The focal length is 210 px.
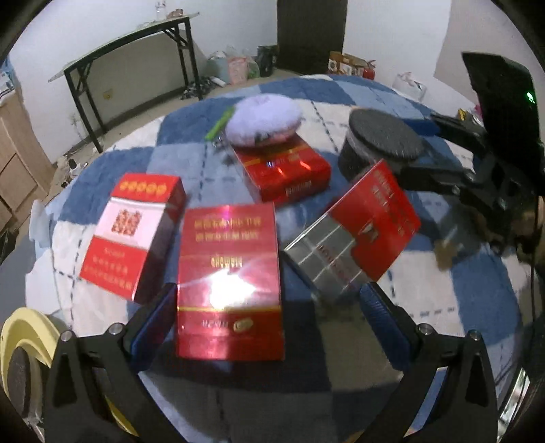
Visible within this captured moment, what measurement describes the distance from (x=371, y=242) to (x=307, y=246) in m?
0.038

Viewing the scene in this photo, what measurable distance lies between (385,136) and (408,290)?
0.363ft

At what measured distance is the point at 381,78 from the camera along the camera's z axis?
1.010 m

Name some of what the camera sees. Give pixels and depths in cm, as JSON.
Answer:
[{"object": "glossy red box", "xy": [230, 282], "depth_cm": 9.8}]

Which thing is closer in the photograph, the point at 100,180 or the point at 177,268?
the point at 177,268

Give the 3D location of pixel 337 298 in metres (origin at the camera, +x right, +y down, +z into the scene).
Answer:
(0.037, 0.040, 0.106)

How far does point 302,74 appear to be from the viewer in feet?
5.275

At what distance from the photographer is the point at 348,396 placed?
0.286ft

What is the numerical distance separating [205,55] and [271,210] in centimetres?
194.9

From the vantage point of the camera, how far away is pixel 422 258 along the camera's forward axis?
131 mm

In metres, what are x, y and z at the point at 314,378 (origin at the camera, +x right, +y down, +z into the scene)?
(0.026, 0.088, 0.096)

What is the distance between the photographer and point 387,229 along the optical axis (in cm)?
11.0

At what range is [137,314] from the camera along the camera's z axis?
0.073 metres

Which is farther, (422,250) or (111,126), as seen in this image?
(111,126)

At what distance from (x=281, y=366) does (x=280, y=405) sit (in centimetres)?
2.6

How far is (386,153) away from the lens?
0.118 meters

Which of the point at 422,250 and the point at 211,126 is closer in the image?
the point at 422,250

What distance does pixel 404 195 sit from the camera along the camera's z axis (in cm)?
11.4
